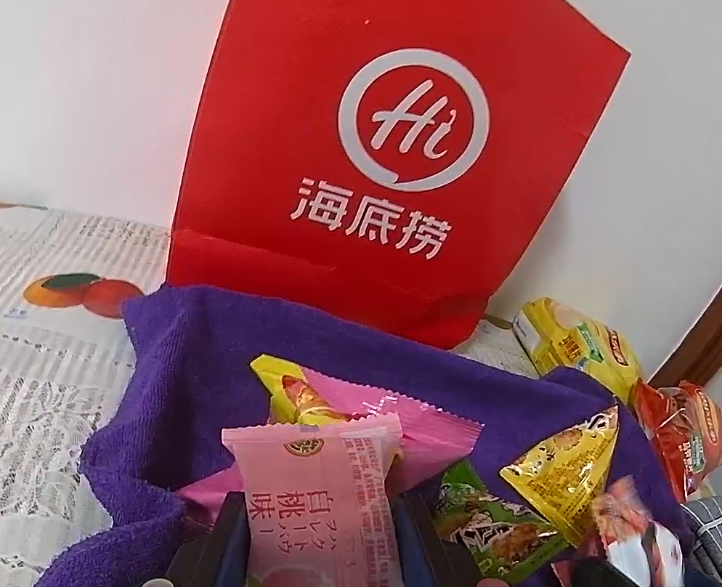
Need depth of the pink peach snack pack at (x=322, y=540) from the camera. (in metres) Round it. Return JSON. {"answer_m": 0.10}
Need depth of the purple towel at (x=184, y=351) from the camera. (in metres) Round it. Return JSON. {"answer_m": 0.19}
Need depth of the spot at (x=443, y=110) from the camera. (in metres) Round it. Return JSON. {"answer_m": 0.23}
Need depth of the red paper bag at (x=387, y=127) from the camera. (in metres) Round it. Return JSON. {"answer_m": 0.23}
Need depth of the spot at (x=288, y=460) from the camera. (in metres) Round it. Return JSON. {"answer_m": 0.11}
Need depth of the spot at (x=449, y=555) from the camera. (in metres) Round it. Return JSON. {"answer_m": 0.08}
